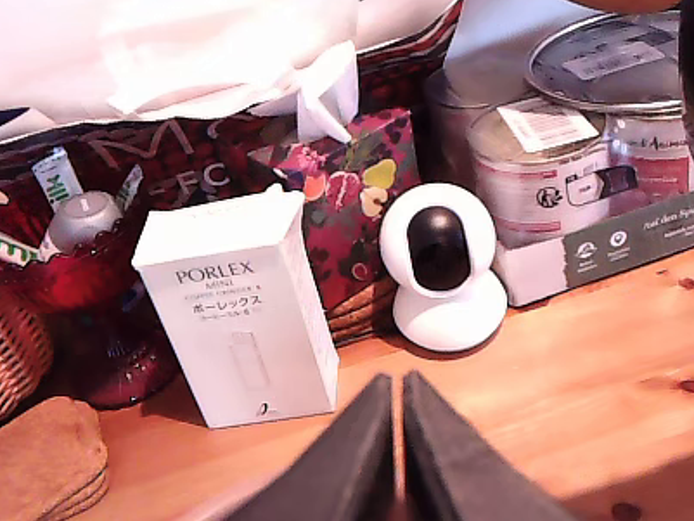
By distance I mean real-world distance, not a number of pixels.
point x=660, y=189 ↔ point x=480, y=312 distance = 14 cm
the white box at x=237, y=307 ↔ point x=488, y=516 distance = 34 cm
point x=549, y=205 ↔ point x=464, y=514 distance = 42 cm
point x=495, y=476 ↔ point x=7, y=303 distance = 48 cm
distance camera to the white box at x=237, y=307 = 42 cm
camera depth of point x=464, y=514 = 9 cm
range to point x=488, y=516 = 9 cm
